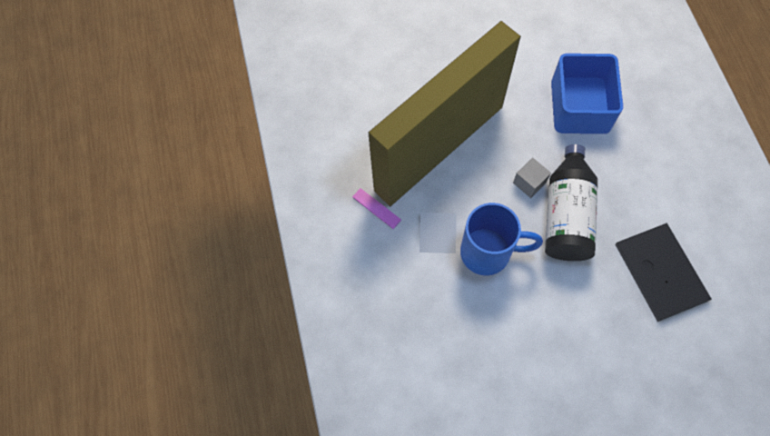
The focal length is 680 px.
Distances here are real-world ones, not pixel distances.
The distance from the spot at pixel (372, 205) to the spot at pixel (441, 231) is 0.11 m.
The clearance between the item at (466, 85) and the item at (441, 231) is 0.04 m.
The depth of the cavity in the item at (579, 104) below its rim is 0.06 m.
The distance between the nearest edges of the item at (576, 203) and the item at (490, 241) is 0.01 m.
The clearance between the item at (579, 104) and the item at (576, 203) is 0.04 m.
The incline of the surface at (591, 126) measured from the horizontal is 90°.
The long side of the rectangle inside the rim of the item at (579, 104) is 0.10 m.
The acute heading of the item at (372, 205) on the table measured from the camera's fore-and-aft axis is 46°.
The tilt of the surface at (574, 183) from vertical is 80°.
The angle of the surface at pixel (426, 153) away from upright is 0°.
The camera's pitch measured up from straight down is 22°.
